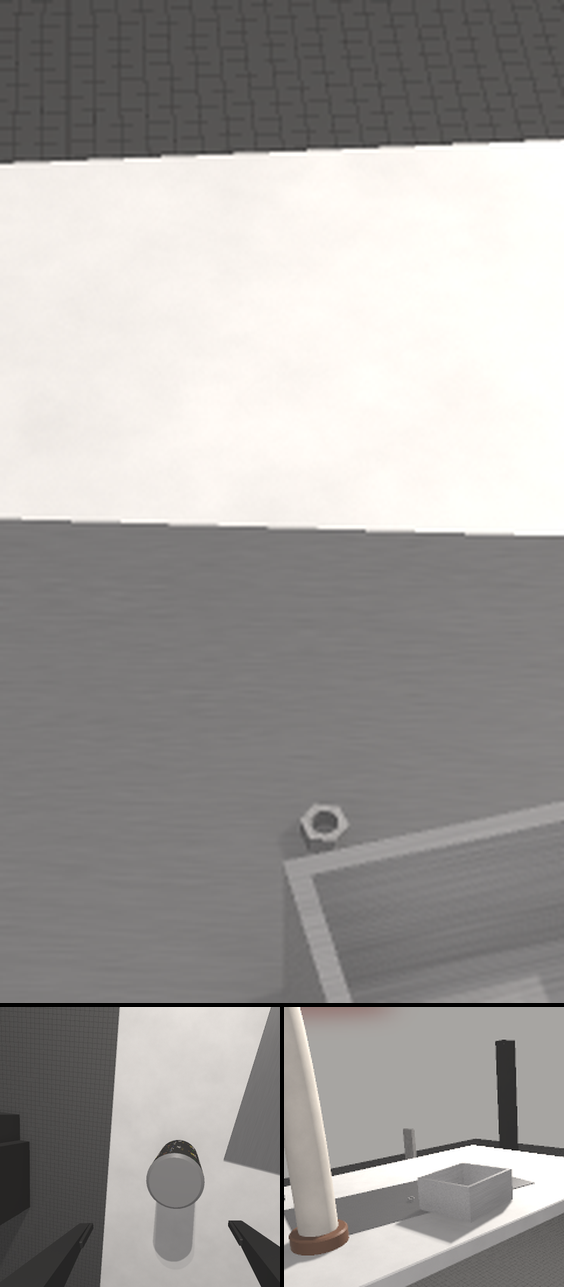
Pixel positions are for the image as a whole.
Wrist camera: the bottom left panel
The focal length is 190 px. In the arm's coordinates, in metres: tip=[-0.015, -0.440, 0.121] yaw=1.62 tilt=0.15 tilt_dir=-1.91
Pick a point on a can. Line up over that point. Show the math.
Can: at (176, 1175)
Spot straight below the gripper: (171, 1178)
Gap right in the picture ≈ 0.005 m
Gap up in the picture ≈ 0.003 m
Picture right, in the arm's axes = (cos(yaw), sin(yaw)) = (cos(1.62), sin(1.62)) = (-0.049, 0.999)
Picture up, in the arm's axes = (-sin(yaw), cos(yaw)) = (-0.999, -0.049)
Move = gap right × picture right + gap up × picture up = 0.005 × (-0.049, 0.999) + 0.003 × (-0.999, -0.049) = (-0.003, 0.005) m
Target = tip + move = (-0.015, -0.440) + (-0.003, 0.005) = (-0.018, -0.435) m
Distance to move = √((-0.003)² + 0.005²) = 0.006 m
Lined up before the move (within 0.02 m)? 0.006 < 0.02, so yes
